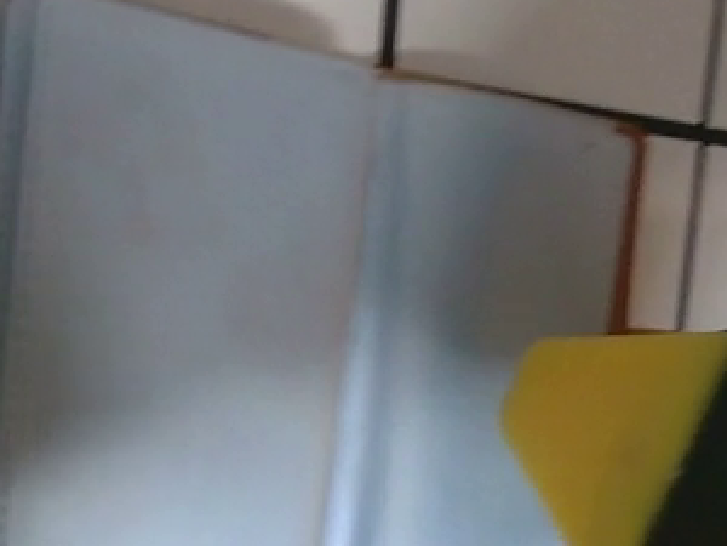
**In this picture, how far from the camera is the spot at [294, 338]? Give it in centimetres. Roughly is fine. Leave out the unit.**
13

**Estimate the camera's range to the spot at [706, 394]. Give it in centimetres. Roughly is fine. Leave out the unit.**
11

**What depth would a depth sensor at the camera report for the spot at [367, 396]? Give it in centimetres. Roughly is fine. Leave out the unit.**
14

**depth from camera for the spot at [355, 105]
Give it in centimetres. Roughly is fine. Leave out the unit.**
14

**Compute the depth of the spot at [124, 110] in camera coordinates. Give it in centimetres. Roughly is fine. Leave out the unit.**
11

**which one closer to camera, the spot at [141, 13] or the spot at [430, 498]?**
spot at [141, 13]

